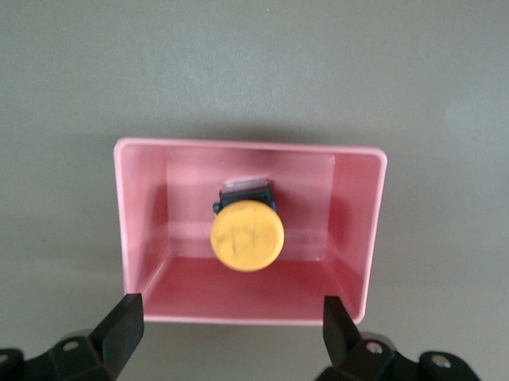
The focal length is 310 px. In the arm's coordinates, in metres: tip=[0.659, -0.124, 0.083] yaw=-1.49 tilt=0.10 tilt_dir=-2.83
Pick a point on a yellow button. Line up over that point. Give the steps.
Yellow button: pixel (246, 233)
Spot straight below the gripper: (239, 244)
Error right in the picture ≈ 0.007 m
Error up in the picture ≈ 0.039 m
Picture right, in the arm's axes = (cos(yaw), sin(yaw)) = (cos(-1.49), sin(-1.49)) = (0.081, -0.997)
Picture up, in the arm's axes = (-sin(yaw), cos(yaw)) = (0.997, 0.081)
Move = error right * picture right + error up * picture up = 0.007 * (0.081, -0.997) + 0.039 * (0.997, 0.081) = (0.039, -0.004) m
Goal = tip + move = (0.659, -0.124) + (0.039, -0.004) = (0.698, -0.128) m
Length of the move = sqrt(0.039^2 + (-0.004)^2) = 0.039 m
Lined up to begin with (within 0.02 m)? 0.039 >= 0.02, so no
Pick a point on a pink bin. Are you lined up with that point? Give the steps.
Pink bin: pixel (170, 180)
Spot straight below the gripper: (239, 244)
Error right in the picture ≈ -0.050 m
Error up in the picture ≈ 0.053 m
Picture right, in the arm's axes = (cos(yaw), sin(yaw)) = (cos(-1.49), sin(-1.49)) = (0.081, -0.997)
Picture up, in the arm's axes = (-sin(yaw), cos(yaw)) = (0.997, 0.081)
Move = error right * picture right + error up * picture up = -0.050 * (0.081, -0.997) + 0.053 * (0.997, 0.081) = (0.049, 0.054) m
Goal = tip + move = (0.659, -0.124) + (0.049, 0.054) = (0.708, -0.070) m
Length of the move = sqrt(0.049^2 + 0.054^2) = 0.073 m
Lined up (within 0.02 m)? 0.073 >= 0.02, so no
